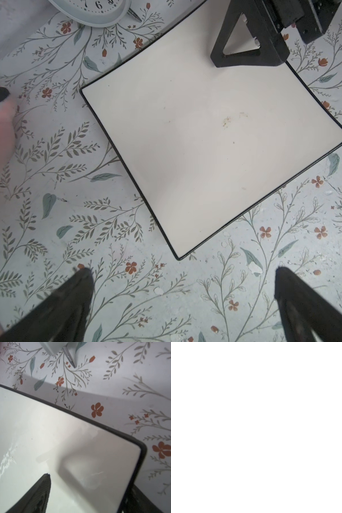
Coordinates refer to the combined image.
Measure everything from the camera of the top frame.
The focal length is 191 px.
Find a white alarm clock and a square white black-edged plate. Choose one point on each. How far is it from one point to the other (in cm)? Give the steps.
White alarm clock: at (95, 11), depth ≈ 24.2 cm
Square white black-edged plate: at (210, 142), depth ≈ 22.6 cm
Difference across the image ≈ 21.3 cm
Depth difference = 24.2 - 22.6 = 1.6 cm
Distance = √(difference across the image² + depth difference²) = √(21.3² + 1.6²) = 21.4 cm
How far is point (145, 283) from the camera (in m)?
0.23
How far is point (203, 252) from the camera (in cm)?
23.0
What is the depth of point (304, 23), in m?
0.14
